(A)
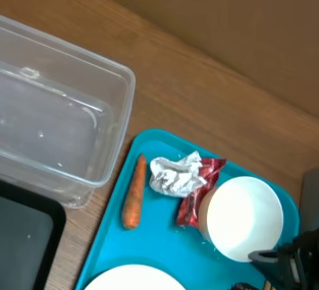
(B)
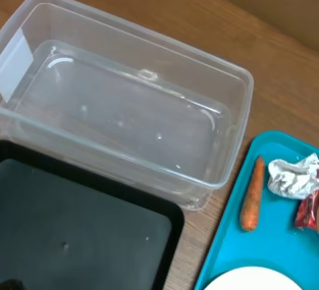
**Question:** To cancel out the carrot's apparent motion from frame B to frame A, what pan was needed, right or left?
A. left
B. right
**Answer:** A

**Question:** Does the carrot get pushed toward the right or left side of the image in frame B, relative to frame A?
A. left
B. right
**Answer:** B

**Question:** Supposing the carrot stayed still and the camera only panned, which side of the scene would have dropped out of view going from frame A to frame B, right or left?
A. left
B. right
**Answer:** B

